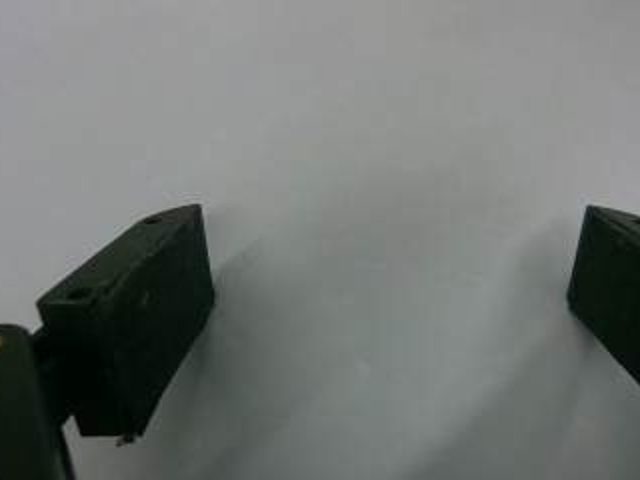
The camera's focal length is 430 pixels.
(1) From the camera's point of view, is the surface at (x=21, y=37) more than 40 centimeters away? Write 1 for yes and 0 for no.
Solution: 0
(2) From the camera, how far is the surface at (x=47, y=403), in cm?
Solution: roughly 6.1 centimeters
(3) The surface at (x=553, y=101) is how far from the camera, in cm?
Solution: roughly 14.3 centimeters
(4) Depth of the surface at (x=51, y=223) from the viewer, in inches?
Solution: roughly 5.7 inches
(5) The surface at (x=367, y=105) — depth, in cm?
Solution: roughly 14.8 centimeters
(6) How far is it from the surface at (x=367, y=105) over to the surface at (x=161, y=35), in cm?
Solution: roughly 8.1 centimeters
